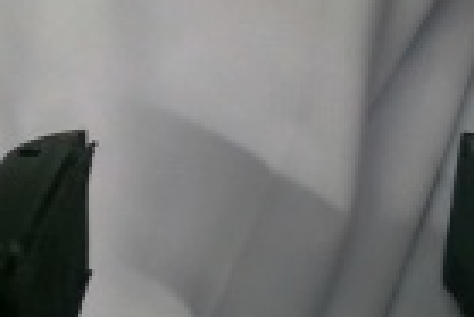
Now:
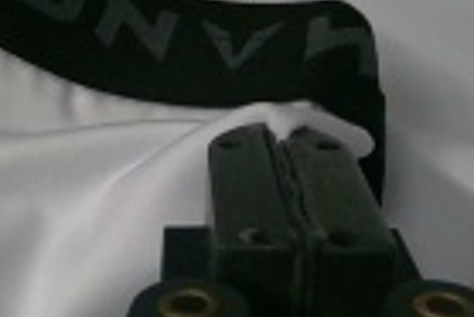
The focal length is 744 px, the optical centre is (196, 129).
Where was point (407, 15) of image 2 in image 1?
out of view
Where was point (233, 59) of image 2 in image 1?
moved
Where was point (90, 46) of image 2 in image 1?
moved
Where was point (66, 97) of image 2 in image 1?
moved
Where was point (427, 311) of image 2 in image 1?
on the gripper
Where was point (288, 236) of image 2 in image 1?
on the gripper
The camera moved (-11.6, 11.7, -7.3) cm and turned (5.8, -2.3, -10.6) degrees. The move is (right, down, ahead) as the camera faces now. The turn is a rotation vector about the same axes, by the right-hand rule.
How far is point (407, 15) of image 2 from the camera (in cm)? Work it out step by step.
In image 1: out of view, so can't triangulate
Estimated depth ≈ 18.3 cm
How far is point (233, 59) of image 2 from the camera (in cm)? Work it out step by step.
In image 1: it moved, so can't triangulate
Estimated depth ≈ 16.8 cm
